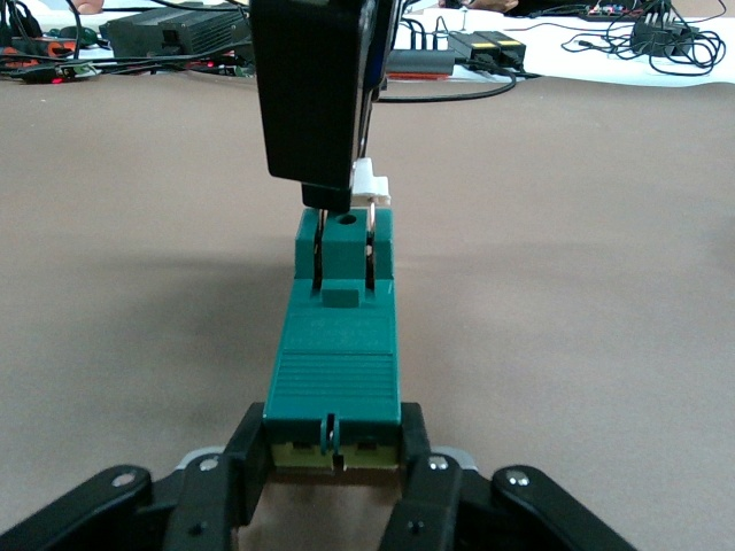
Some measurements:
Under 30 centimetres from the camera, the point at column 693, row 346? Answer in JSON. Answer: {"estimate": true}
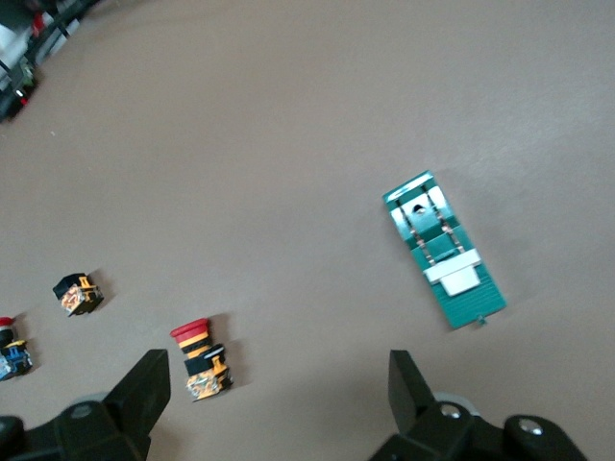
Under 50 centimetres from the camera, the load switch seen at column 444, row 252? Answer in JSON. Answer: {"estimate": true}
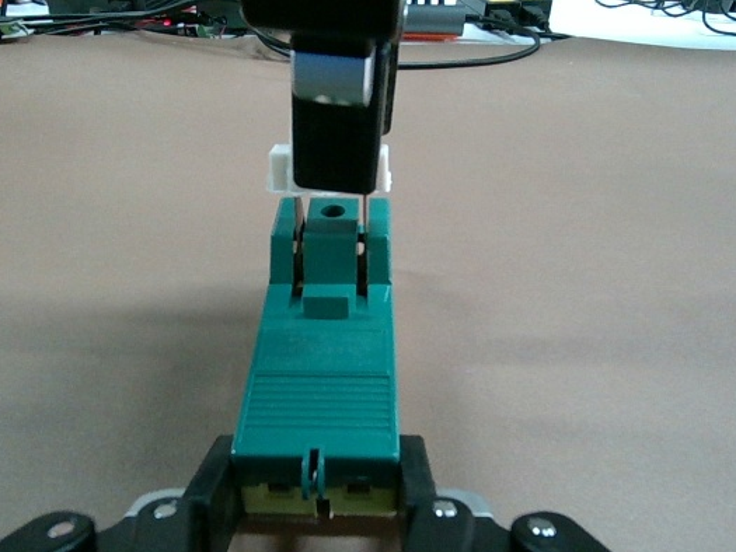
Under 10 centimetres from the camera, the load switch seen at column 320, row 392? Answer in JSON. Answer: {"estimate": false}
